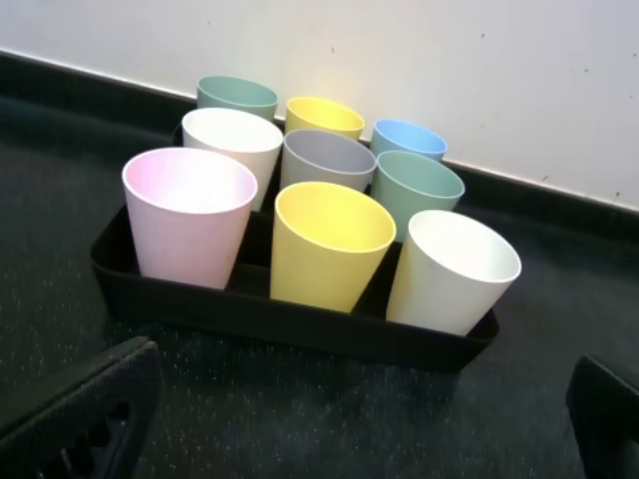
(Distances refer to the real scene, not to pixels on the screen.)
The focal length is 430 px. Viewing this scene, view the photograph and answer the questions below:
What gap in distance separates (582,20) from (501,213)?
0.856ft

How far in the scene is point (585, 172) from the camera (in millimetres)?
611

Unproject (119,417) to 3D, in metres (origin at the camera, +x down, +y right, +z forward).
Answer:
(0.037, -0.042, 0.092)

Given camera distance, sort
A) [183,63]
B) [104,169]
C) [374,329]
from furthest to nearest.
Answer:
[183,63] → [104,169] → [374,329]

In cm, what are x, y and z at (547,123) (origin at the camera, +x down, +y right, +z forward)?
(-16.1, 31.6, 57.6)

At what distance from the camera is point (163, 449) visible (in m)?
0.235

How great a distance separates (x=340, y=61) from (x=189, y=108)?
0.650ft

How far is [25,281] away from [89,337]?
0.071 metres

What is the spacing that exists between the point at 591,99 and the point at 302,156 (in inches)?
16.80

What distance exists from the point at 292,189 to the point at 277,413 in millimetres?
147

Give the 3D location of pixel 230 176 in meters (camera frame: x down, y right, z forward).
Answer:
(-0.044, -0.061, 0.302)

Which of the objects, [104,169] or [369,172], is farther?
[104,169]

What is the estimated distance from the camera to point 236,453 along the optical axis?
24.2 cm

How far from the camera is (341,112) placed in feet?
1.658

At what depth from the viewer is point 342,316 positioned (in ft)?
0.942

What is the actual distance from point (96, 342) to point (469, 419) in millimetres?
256

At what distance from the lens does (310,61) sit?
1.792 ft

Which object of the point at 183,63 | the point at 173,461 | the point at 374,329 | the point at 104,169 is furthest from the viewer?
the point at 183,63

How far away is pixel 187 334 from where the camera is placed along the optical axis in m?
0.302

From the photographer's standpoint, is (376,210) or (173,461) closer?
(173,461)

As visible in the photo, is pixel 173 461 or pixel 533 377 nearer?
pixel 173 461

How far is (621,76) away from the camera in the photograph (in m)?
0.538

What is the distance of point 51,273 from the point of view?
0.320 m
